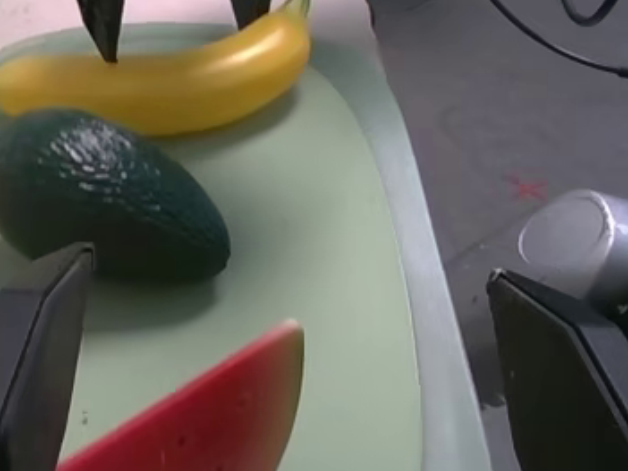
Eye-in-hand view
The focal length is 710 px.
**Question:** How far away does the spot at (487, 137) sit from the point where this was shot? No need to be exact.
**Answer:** Approximately 148 centimeters.

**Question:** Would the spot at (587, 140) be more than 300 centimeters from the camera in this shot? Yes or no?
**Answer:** no

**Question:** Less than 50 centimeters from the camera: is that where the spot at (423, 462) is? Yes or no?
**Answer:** yes

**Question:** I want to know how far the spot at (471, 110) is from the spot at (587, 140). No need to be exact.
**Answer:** That's roughly 23 centimeters.

